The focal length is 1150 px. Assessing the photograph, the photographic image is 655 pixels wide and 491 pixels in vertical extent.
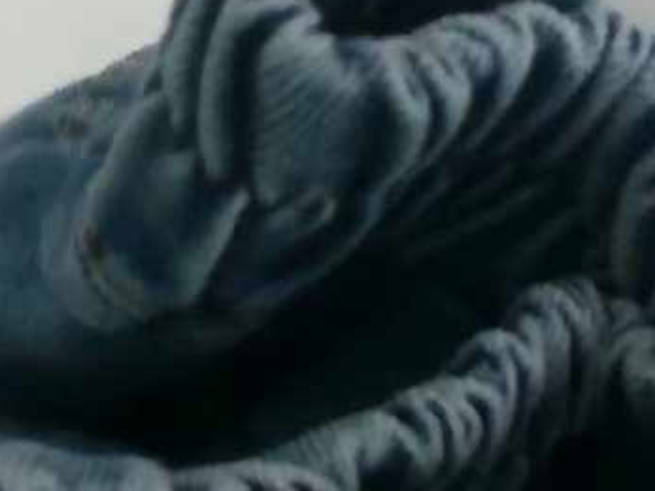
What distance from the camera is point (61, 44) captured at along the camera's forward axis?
0.44 metres

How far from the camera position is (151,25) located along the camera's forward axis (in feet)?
1.57

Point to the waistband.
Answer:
(387,25)

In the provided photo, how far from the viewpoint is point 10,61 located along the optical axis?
424 mm

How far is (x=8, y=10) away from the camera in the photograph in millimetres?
435

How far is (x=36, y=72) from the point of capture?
0.43 metres
